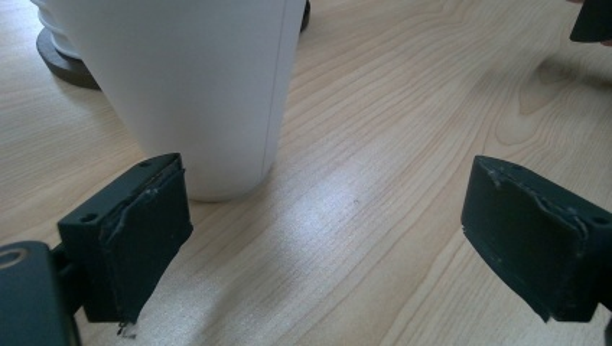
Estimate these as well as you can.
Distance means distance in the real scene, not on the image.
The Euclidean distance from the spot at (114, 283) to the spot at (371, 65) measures 227 mm.
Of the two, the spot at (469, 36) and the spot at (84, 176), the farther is the spot at (469, 36).
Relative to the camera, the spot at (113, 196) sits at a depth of 71 mm.
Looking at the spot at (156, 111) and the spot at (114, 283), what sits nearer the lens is the spot at (114, 283).
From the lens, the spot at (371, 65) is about 243 mm away.
